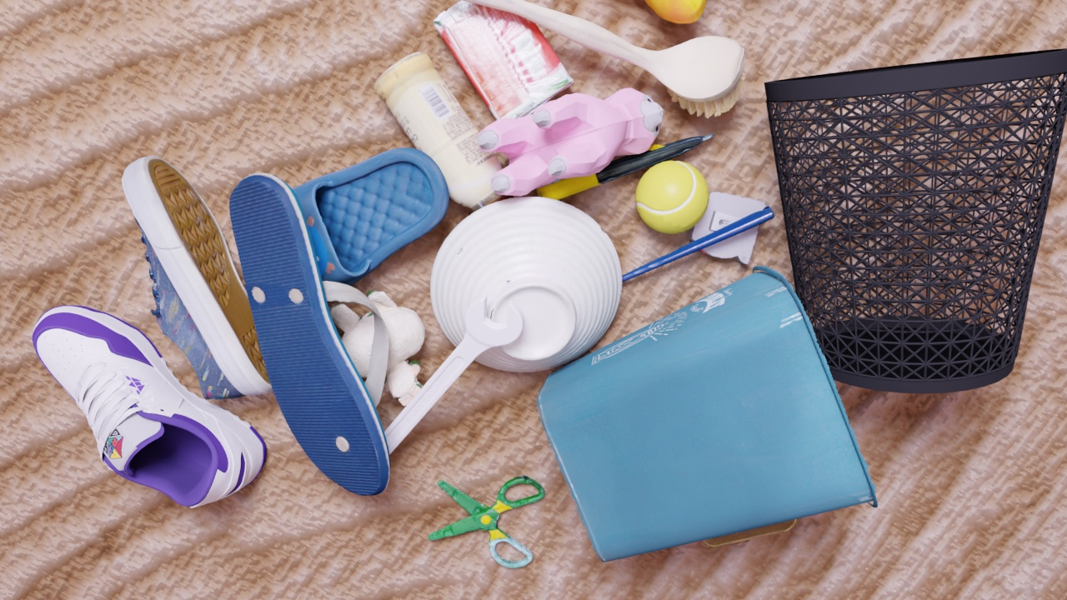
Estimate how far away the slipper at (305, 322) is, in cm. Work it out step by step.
Opposite edges: (240, 182), (360, 495)
Real span parallel to the image plane ≈ 29.3 cm
Span in the image = √((360 − 240)² + (495 − 182)²) = 335 px
Focal length ≈ 760 px
Distance = focal length × real span / span in the image = 760 × 29.3 / 335 = 66.5 cm
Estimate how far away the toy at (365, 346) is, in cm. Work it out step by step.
Opposite edges: (353, 286), (402, 404)
Real span parallel to the image plane ≈ 11.9 cm
Span in the image = √((402 − 353)² + (404 − 286)²) = 128 px
Distance = focal length × real span / span in the image = 760 × 11.9 / 128 = 70.7 cm
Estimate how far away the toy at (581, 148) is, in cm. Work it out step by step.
Opposite edges: (492, 175), (661, 121)
Real span parallel to the image plane ≈ 15.3 cm
Span in the image = √((661 − 492)² + (175 − 121)²) = 177 px
Distance = focal length × real span / span in the image = 760 × 15.3 / 177 = 65.7 cm
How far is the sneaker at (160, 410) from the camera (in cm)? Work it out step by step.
Opposite edges: (35, 324), (234, 493)
Real span parallel to the image plane ≈ 23.5 cm
Span in the image = √((234 − 35)² + (493 − 324)²) = 261 px
Distance = focal length × real span / span in the image = 760 × 23.5 / 261 = 68.4 cm
